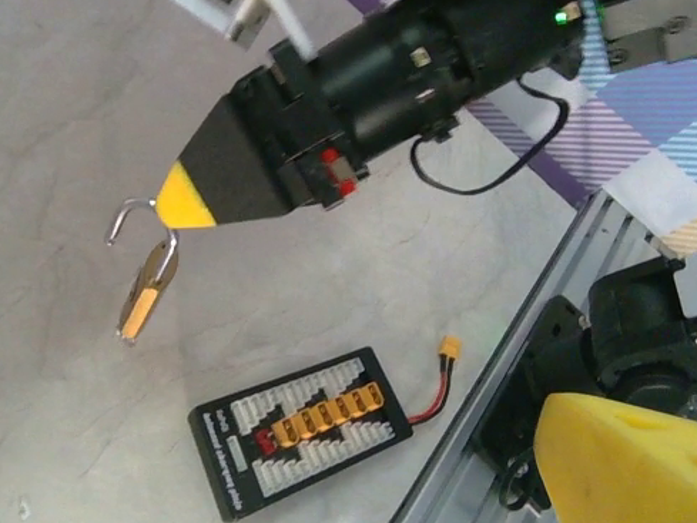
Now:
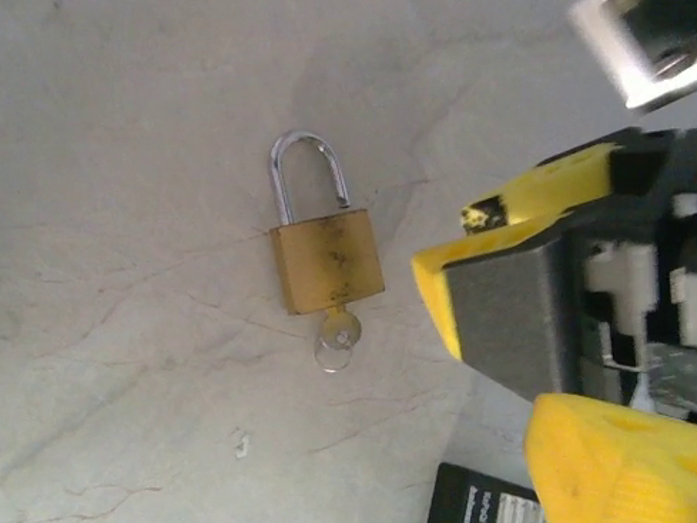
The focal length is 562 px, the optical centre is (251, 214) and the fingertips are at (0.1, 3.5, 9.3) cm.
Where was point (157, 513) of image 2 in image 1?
out of view
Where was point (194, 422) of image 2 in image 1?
out of view
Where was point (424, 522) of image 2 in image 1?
[199, 460]
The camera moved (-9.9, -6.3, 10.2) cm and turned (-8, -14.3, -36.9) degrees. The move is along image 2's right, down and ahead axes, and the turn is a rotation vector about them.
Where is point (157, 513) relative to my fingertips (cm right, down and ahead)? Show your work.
In image 1: out of view, so can't triangulate
Estimated depth ≈ 22.0 cm
Right of the camera ≈ -3.7 cm
Down from the camera ≈ 11.9 cm
From the fingertips = (right, down, depth) - fingertips = (-3.7, 11.9, 22.0) - (0.1, 3.5, 9.3) = (-3.8, 8.4, 12.7) cm
Would the fingertips close on that exact spot? no
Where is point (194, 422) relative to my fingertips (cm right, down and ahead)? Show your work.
In image 1: out of view, so can't triangulate
Estimated depth ≈ 23.1 cm
Right of the camera = (x - centre x) · depth / focal length = (194 - 251) · 23.1 / 562 = -2.3 cm
Down from the camera = (y - centre y) · depth / focal length = (422 - 214) · 23.1 / 562 = 8.5 cm
From the fingertips = (right, down, depth) - fingertips = (-2.3, 8.5, 23.1) - (0.1, 3.5, 9.3) = (-2.4, 5.0, 13.8) cm
Would the fingertips close on that exact spot? no
